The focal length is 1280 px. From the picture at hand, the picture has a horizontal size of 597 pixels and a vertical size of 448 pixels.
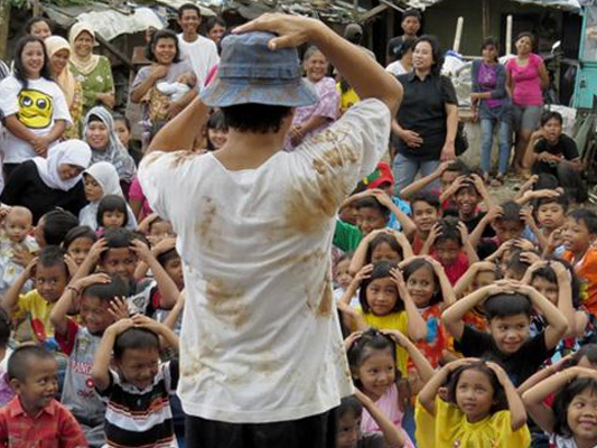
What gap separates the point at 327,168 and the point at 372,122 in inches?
7.5

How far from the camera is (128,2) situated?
14.5m

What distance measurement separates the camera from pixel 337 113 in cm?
896

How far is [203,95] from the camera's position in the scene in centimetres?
308

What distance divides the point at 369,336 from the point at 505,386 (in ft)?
2.19

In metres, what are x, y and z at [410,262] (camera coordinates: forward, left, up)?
(6.23, -0.55, -0.19)

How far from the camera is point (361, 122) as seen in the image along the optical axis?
10.1ft

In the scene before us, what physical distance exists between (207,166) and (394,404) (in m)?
2.89

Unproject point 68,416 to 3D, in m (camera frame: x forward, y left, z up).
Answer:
(5.35, 0.96, -0.80)

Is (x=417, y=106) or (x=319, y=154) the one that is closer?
(x=319, y=154)

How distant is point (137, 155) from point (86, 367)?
5.56m

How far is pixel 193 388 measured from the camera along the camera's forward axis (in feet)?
10.2

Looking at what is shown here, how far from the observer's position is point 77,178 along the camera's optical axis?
795 cm

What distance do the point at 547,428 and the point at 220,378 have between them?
252 cm

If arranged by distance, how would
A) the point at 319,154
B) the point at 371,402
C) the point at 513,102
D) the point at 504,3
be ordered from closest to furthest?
the point at 319,154
the point at 371,402
the point at 513,102
the point at 504,3

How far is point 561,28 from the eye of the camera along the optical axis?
58.5 feet

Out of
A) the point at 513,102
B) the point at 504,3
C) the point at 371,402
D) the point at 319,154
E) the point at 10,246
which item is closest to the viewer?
the point at 319,154

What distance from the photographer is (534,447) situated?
5716 millimetres

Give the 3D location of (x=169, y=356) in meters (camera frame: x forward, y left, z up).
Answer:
(5.67, 0.57, -0.59)

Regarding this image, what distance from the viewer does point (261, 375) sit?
303 cm

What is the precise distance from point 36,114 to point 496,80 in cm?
557

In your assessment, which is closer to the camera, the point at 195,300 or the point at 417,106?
the point at 195,300
